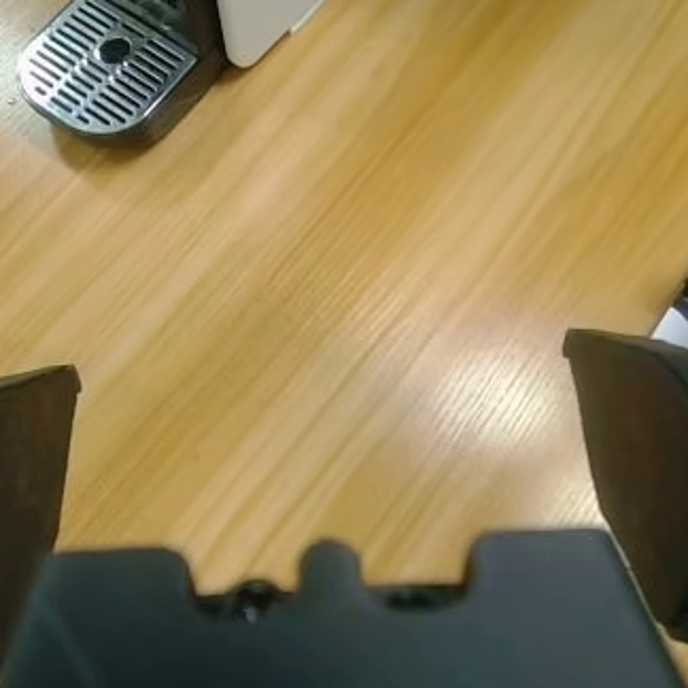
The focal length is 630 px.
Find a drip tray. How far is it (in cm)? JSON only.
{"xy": [98, 66], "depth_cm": 34.3}
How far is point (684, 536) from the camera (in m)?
0.09
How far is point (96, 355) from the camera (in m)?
0.33
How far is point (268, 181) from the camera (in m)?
0.36
